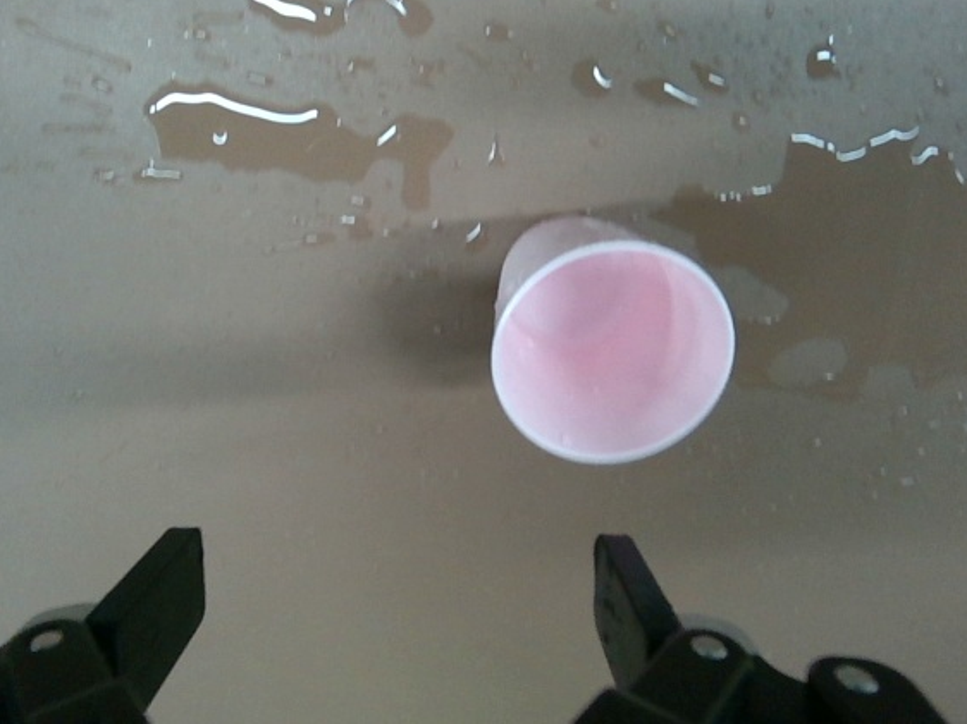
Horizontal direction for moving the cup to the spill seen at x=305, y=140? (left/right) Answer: left
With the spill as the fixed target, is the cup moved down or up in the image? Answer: up
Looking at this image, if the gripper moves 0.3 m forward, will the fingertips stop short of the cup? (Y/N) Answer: N
